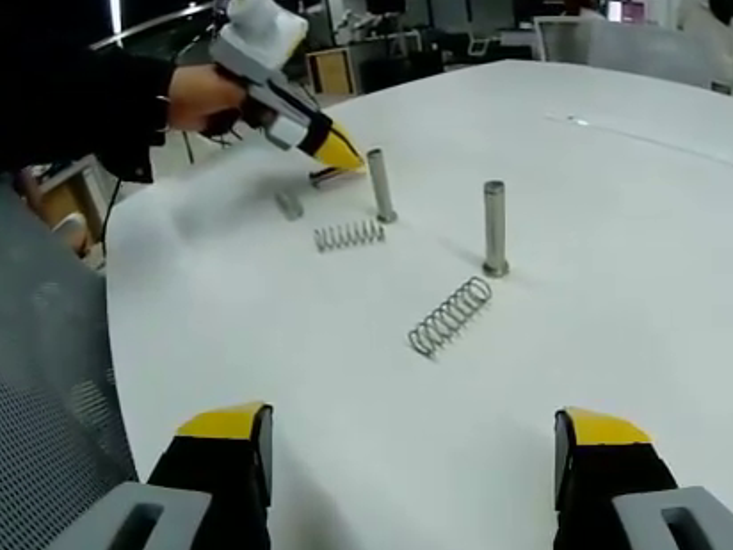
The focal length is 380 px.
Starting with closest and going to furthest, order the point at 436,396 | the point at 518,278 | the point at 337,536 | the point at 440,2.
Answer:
the point at 337,536 → the point at 436,396 → the point at 518,278 → the point at 440,2

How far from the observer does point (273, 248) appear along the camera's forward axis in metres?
0.305

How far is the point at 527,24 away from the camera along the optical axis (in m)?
3.756

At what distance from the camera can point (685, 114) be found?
16.54 inches

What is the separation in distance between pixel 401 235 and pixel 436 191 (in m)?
0.077

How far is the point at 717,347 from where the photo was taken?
5.14 inches

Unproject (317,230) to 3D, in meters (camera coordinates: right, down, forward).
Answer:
(-0.040, -0.036, 0.301)

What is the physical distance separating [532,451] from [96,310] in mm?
368

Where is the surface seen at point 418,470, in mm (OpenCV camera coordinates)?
(19, 80, 137)

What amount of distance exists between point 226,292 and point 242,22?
220mm

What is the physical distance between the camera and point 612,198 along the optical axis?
26.4 cm

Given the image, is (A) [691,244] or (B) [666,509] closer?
(B) [666,509]

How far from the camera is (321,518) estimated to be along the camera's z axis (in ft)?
0.419

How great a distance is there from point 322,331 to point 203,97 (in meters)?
0.239

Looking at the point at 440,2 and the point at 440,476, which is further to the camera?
the point at 440,2

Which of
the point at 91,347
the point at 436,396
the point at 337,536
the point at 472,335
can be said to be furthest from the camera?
the point at 91,347

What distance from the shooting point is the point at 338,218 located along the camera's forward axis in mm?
324

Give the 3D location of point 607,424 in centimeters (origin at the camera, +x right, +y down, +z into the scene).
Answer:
(6.5, 4.3, 8.2)

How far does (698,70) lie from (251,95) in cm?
125.6

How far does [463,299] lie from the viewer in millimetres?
211

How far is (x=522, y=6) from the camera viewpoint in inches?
144.67

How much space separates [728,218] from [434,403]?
0.293m
